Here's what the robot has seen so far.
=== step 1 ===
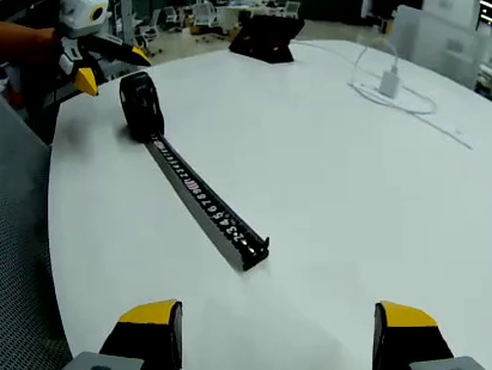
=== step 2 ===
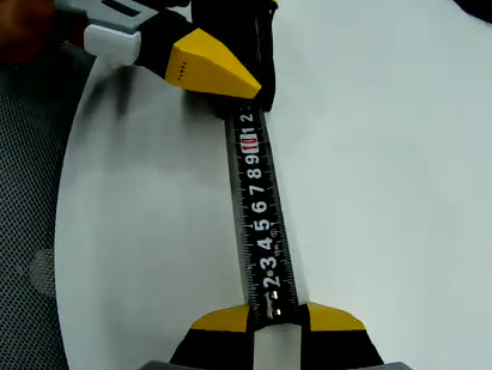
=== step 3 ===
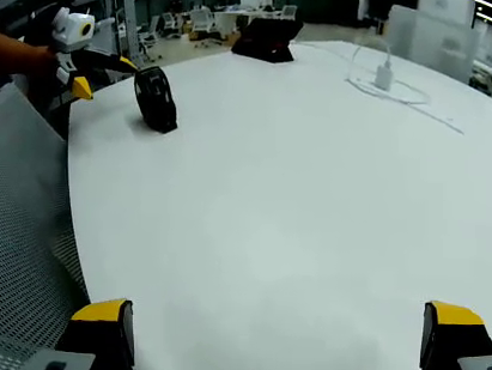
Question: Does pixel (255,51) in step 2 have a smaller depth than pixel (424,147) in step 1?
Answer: Yes

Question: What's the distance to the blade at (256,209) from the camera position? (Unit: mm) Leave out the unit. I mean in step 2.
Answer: 123

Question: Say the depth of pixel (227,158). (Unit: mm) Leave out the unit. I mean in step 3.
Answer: 298

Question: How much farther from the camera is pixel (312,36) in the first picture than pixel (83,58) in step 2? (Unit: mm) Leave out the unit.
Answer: 3333

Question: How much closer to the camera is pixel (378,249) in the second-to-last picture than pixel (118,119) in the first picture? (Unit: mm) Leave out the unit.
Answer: 271

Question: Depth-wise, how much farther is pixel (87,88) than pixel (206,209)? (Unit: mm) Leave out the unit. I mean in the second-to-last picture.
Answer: 67

